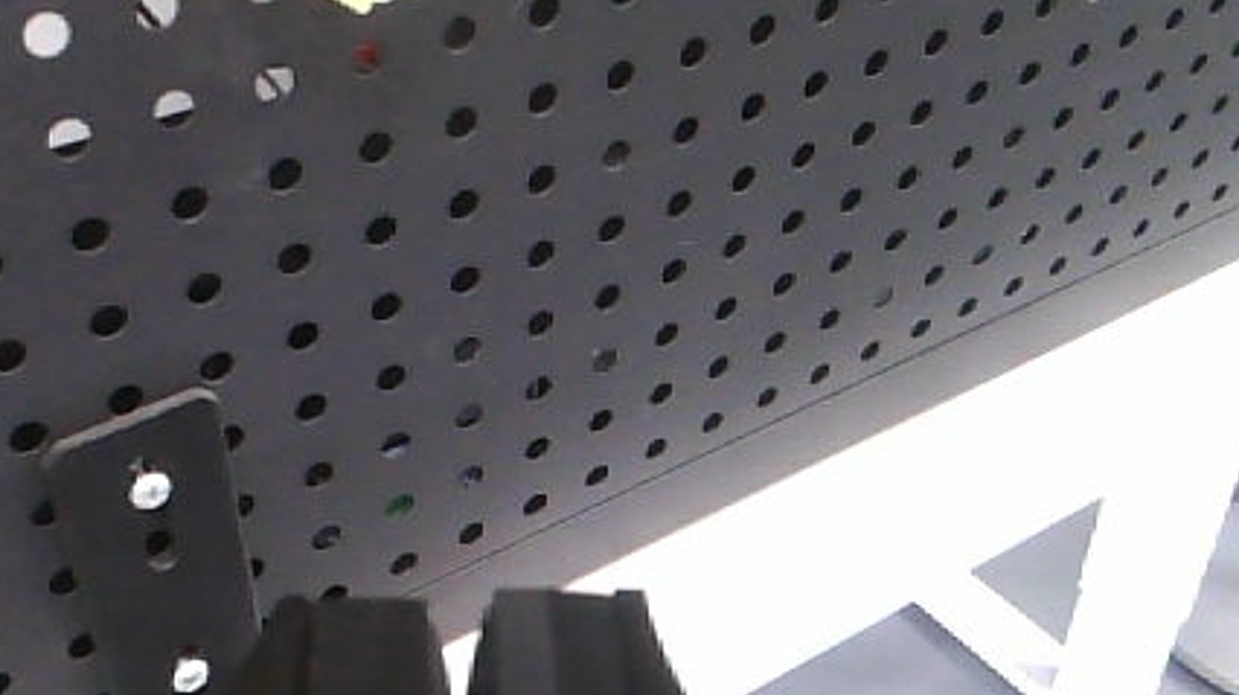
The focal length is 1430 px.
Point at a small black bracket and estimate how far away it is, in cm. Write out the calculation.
Location: (146, 504)
Opposite edges: (85, 606), (247, 572)
Apparent size = √((247 - 85)² + (606 - 572)²) = 166 px
True size ≈ 2.9 cm
Depth = focal length · true size / apparent size = 1430 · 2.9 / 166 = 25.0 cm
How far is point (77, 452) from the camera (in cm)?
22.7
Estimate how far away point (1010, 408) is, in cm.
37.2
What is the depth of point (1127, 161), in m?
0.350
